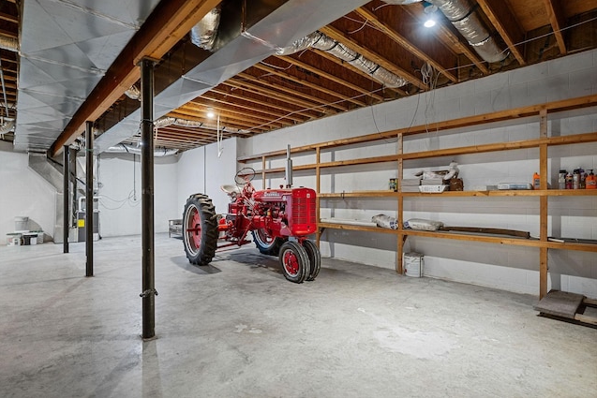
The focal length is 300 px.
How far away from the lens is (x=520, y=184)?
11.0ft

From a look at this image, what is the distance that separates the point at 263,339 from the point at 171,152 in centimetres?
835

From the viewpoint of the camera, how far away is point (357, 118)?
5.30 meters

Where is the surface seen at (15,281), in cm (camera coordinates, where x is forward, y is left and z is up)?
(409, 387, -113)

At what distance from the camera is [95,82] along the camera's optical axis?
3.34 m

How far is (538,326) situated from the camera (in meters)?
2.64

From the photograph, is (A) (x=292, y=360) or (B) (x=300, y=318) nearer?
(A) (x=292, y=360)

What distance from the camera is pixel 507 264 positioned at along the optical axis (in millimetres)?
3702

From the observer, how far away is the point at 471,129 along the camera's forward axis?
13.1 feet

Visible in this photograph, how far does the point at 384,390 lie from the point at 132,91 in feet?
13.2

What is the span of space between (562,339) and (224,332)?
2.74 m

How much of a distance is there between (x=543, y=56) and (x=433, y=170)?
1.74 m

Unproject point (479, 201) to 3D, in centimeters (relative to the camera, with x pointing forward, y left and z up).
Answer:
(393, -237, -4)

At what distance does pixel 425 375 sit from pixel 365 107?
13.9 feet

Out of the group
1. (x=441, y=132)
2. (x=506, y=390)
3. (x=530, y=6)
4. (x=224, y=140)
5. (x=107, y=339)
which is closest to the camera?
(x=506, y=390)

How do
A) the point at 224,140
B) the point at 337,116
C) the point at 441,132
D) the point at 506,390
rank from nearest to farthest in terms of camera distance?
the point at 506,390
the point at 441,132
the point at 337,116
the point at 224,140

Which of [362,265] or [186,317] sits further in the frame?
[362,265]

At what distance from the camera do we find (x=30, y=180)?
7.64m

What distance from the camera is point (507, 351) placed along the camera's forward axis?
7.31 ft

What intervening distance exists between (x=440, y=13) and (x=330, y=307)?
9.73ft

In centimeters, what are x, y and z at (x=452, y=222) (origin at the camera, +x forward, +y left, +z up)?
(417, -214, -33)

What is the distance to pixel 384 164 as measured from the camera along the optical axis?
4.96 metres

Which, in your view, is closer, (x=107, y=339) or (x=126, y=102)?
(x=107, y=339)
